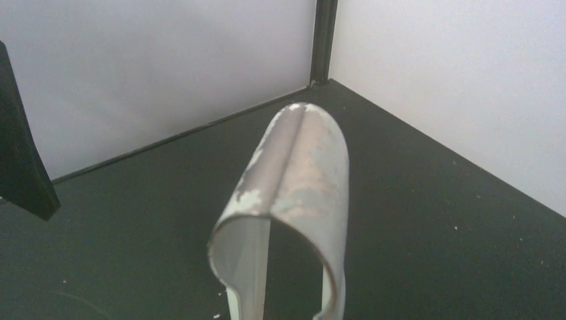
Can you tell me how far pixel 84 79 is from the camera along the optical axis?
0.406 metres

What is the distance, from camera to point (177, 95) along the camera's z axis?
1.632ft

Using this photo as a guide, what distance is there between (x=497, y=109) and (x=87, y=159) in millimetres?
624

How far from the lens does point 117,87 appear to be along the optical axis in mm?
436

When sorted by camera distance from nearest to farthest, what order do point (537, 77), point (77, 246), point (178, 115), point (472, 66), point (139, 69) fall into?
point (77, 246), point (537, 77), point (472, 66), point (139, 69), point (178, 115)

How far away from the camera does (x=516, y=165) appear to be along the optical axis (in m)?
0.407

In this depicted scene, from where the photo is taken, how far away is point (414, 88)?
49.1 centimetres

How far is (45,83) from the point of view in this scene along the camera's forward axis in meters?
0.383

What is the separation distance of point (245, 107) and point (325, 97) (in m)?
0.164

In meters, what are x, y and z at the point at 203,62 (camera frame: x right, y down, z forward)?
(-0.131, -0.169, 0.493)

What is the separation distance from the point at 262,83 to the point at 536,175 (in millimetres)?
469

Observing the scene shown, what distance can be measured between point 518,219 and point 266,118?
1.262 ft

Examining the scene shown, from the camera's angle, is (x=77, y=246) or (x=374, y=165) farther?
(x=374, y=165)

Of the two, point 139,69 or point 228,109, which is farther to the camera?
point 228,109

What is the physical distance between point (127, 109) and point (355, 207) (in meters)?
0.382

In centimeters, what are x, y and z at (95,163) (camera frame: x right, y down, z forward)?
(-30.8, 0.5, 47.8)

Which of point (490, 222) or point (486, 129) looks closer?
point (490, 222)

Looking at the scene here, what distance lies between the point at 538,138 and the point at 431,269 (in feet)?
0.778

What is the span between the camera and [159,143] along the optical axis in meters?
0.465

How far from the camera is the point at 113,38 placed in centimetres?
39.9

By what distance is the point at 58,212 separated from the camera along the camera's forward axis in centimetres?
35.6

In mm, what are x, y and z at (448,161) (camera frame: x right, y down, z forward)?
(253, 0, 430)

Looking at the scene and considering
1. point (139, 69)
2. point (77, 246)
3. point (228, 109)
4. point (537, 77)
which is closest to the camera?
point (77, 246)
